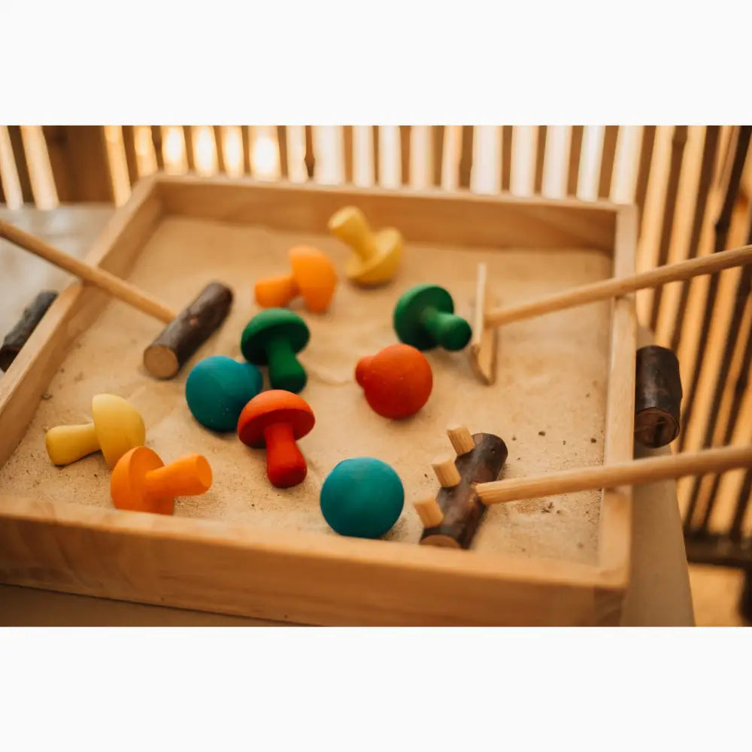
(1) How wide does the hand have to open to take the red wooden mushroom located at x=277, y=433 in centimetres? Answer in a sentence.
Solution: Width-wise, the red wooden mushroom located at x=277, y=433 comes in at 4.1 cm.
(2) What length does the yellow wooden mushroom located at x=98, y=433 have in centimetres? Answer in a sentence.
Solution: The actual length of the yellow wooden mushroom located at x=98, y=433 is close to 5.6 cm.
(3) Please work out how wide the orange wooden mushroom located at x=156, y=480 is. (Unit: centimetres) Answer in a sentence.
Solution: The span of the orange wooden mushroom located at x=156, y=480 from edge to edge is 3.5 cm.
